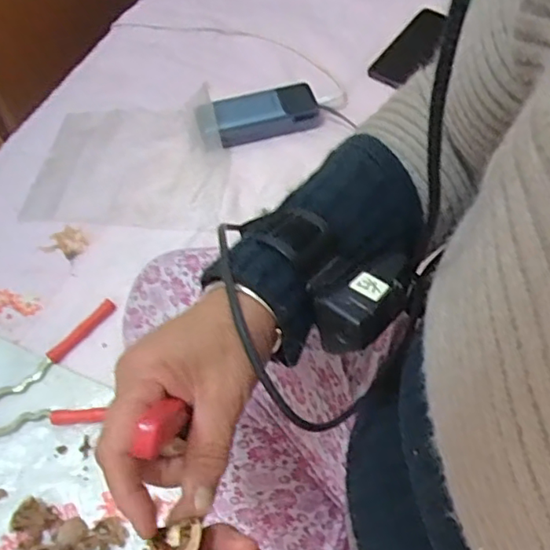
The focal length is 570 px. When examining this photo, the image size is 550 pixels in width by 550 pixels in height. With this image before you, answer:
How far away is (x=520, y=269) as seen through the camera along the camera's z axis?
19.4 centimetres

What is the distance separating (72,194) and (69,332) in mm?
184

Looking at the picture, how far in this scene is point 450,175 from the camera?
0.354 metres

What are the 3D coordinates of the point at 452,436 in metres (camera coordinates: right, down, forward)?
(0.074, 0.067, 0.236)

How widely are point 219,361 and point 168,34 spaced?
2.417ft

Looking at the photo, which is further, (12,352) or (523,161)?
(12,352)

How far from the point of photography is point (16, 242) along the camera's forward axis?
2.224 ft

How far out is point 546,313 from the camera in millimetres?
178

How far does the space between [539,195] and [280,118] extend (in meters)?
0.585

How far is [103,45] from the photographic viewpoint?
0.874 meters

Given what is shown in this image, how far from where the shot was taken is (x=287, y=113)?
2.440ft

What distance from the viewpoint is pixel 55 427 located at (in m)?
0.560

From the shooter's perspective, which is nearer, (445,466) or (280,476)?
(445,466)

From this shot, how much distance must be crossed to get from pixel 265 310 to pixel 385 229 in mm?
89

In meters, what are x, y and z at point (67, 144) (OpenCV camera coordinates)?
(-0.276, -0.174, 0.755)

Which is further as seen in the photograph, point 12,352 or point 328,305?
point 12,352

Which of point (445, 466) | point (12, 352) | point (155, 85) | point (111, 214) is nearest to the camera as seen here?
point (445, 466)

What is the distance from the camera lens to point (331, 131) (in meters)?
0.756

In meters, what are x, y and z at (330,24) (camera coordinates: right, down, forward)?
(0.085, -0.385, 0.872)

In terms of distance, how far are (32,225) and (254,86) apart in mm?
373

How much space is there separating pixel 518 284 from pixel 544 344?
25 millimetres

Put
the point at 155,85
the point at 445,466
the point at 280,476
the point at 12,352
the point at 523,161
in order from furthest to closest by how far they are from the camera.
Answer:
1. the point at 155,85
2. the point at 12,352
3. the point at 280,476
4. the point at 445,466
5. the point at 523,161

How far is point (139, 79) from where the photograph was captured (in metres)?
0.833
